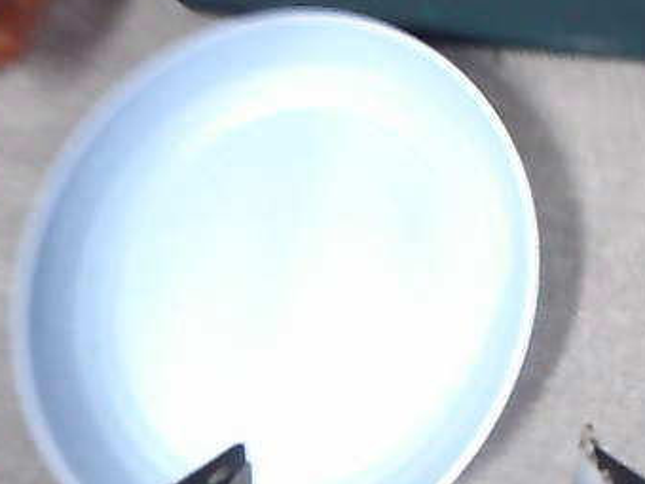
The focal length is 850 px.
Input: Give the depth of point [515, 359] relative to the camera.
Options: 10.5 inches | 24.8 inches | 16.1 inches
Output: 10.5 inches
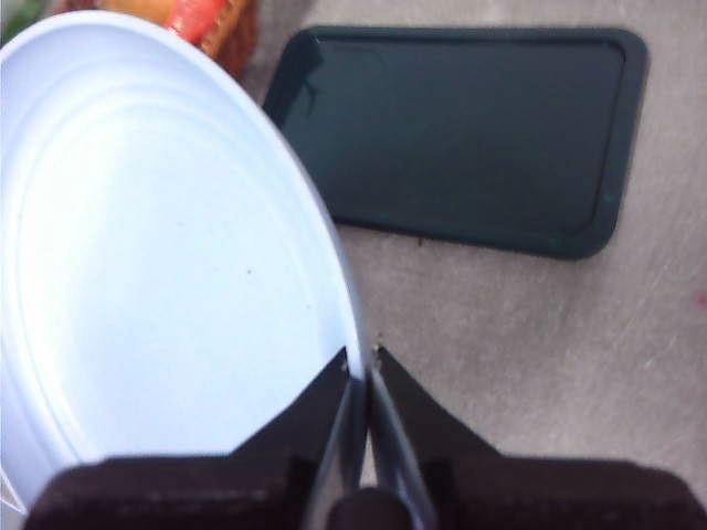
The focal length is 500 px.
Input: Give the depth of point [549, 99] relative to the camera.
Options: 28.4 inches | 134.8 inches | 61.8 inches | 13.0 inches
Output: 13.0 inches
